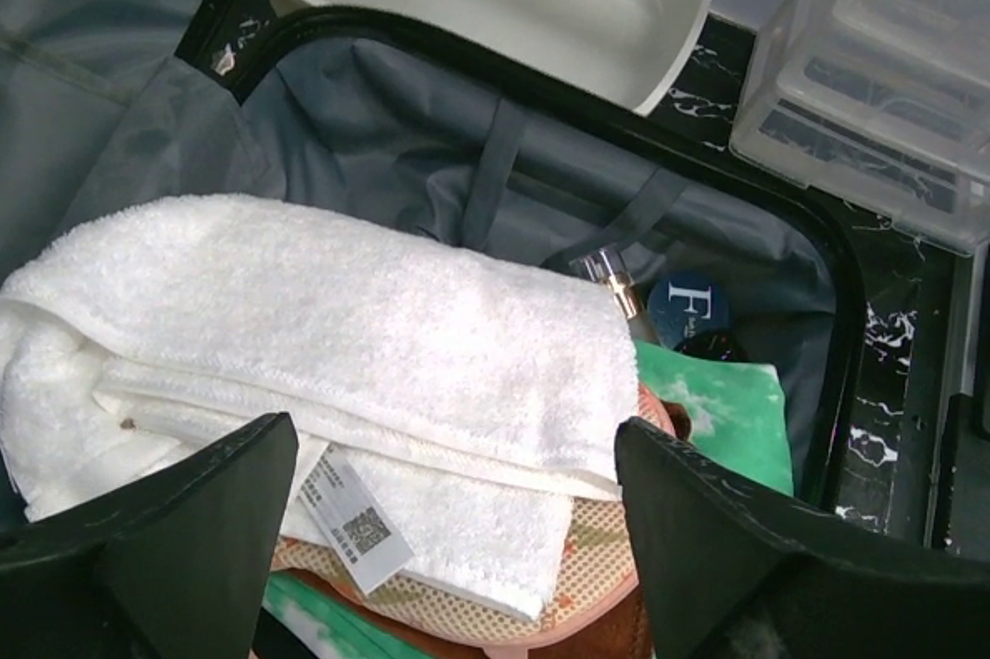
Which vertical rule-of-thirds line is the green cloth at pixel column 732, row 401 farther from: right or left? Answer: Left
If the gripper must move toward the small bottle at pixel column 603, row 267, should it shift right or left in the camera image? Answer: Right
